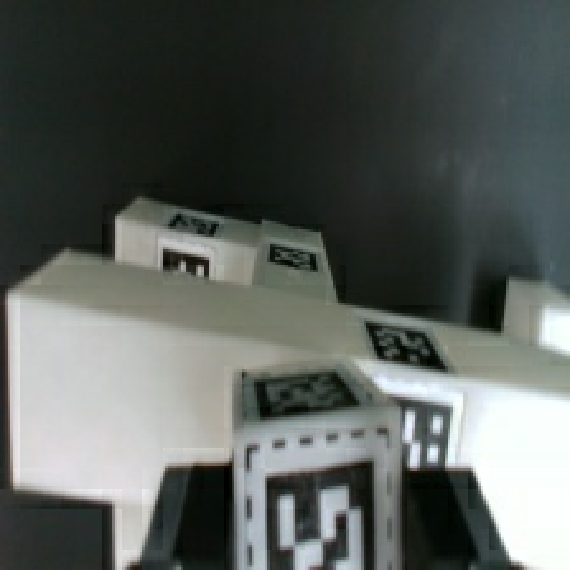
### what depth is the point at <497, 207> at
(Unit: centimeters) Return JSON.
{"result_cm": 20.2}

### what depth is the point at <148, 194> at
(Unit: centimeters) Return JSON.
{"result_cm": 19.7}

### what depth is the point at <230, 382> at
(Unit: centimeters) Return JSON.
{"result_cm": 10.5}

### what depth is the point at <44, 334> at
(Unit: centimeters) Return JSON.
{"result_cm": 10.3}

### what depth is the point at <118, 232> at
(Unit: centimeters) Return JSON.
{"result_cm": 16.3}

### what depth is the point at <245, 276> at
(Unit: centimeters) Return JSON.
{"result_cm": 16.8}

